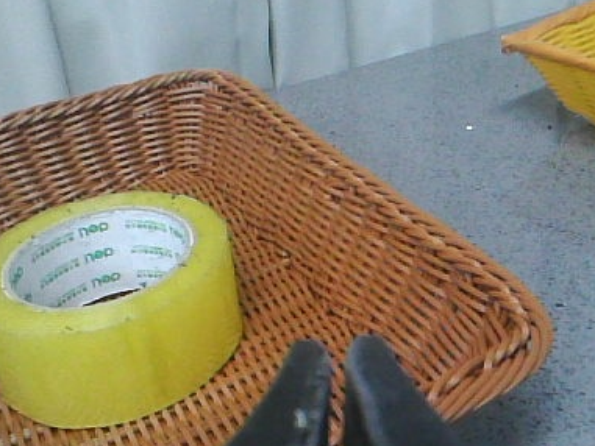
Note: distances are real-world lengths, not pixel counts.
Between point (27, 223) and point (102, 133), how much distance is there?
0.132 metres

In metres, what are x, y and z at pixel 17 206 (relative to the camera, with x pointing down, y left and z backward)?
(-0.010, 0.167, -0.472)

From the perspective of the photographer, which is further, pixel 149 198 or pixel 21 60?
pixel 21 60

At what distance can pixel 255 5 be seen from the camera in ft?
1.979

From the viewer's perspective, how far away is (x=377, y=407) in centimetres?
8.9

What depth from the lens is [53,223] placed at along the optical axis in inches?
14.31

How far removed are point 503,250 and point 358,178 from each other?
0.105 m

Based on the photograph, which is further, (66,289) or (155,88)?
(155,88)

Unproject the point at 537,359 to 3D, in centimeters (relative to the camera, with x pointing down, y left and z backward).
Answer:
(4.7, -8.2, -26.1)

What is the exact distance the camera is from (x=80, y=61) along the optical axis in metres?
0.587

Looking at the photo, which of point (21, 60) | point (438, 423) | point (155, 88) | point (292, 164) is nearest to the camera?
point (438, 423)

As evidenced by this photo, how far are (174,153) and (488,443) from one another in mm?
286

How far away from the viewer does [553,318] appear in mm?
371

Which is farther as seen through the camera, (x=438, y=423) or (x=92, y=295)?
(x=92, y=295)

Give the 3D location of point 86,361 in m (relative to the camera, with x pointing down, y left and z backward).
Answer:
(0.053, 0.081, -0.303)

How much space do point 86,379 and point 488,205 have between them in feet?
0.865

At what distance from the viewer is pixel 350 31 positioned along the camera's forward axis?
677 mm

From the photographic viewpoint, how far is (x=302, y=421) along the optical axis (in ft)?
0.291

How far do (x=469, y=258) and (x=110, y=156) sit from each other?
0.875ft

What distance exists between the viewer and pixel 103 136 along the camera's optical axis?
0.487 m

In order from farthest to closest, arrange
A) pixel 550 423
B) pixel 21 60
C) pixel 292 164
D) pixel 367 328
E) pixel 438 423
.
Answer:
1. pixel 21 60
2. pixel 292 164
3. pixel 367 328
4. pixel 550 423
5. pixel 438 423

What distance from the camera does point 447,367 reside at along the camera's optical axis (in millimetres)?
311

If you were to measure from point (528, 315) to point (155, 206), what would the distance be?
18.1 cm
